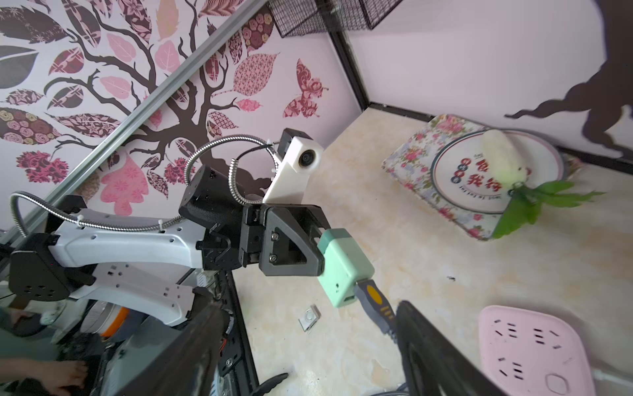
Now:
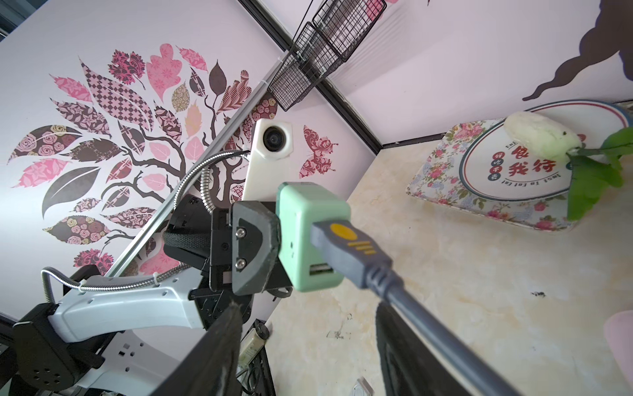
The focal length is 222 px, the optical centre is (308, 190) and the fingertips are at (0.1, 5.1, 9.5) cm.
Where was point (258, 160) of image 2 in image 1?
[289, 170]
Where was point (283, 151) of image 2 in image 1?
[311, 168]
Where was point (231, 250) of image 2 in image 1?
[261, 242]
